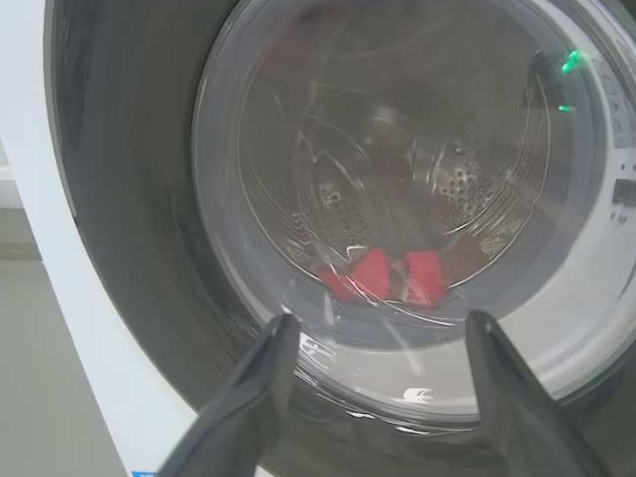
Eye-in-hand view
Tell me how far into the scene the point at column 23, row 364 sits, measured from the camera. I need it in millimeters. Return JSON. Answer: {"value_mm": 788}
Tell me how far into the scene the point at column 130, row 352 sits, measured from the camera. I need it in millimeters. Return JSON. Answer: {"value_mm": 407}
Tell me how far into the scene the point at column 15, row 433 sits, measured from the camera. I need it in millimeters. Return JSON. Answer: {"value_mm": 657}
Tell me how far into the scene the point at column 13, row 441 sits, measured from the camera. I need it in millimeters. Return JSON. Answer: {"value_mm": 643}
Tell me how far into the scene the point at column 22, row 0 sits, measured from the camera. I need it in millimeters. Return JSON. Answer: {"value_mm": 308}
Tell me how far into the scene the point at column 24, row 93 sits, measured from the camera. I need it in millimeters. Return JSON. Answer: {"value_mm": 330}
